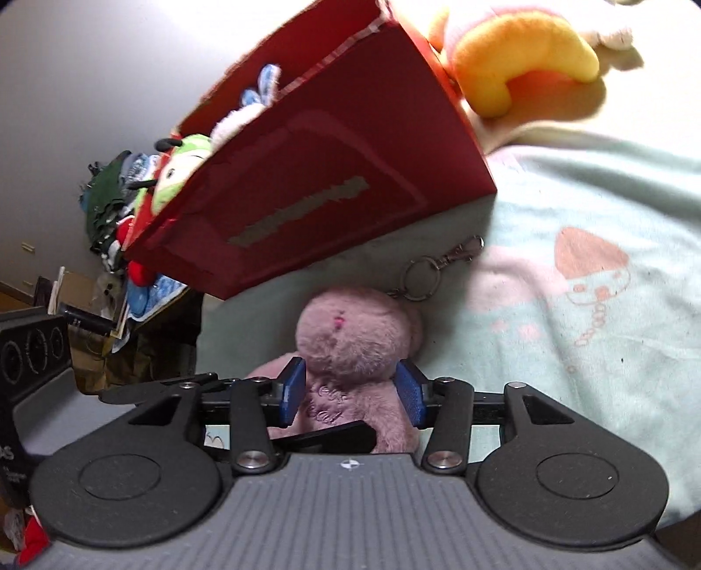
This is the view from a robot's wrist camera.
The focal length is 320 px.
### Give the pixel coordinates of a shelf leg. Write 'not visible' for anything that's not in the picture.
not visible

### Give the depth of the tilted box located at (315, 183) relative to the camera. Write 'not visible' for anything that's not in the picture.
Roughly 18.4 cm.

